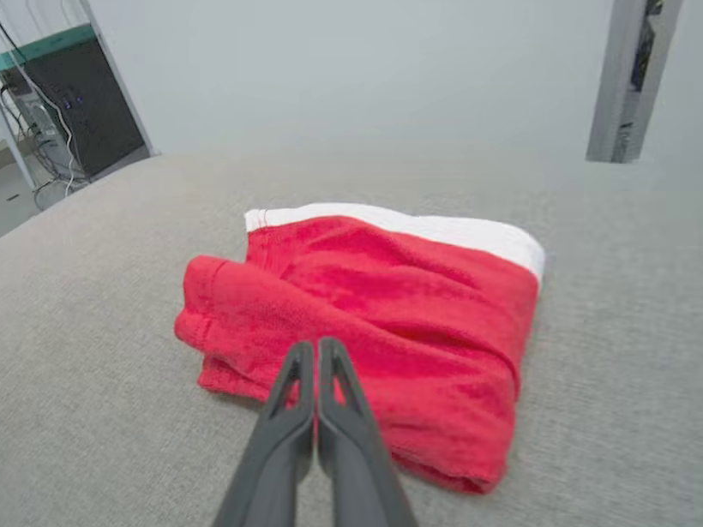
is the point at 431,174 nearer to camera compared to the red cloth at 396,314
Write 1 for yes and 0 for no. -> 0
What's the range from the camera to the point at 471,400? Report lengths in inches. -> 6.4 in.
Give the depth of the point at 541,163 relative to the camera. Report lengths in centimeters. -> 40.4 cm.
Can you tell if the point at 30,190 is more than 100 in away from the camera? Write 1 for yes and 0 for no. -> 0
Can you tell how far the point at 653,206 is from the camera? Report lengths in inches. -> 12.5 in.
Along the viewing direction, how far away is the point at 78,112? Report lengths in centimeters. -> 152.6 cm.
